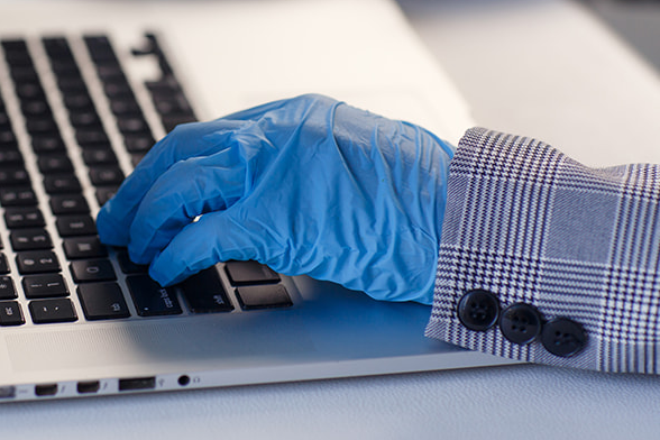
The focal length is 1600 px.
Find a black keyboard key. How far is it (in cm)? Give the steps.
Pixel: (249, 273)
Edge pixels: (226, 269), (280, 277)
Span in the image = √((280 − 226)² + (277 − 269)²) = 55 px
Real span ≈ 2.1 cm
Depth = focal length × real span ÷ span in the image = 1600 × 2.1 ÷ 55 = 61.1 cm
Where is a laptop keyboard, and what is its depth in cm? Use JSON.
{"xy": [70, 179], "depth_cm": 66.5}
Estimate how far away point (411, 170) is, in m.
0.62
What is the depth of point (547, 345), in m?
0.59
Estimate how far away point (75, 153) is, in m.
0.69
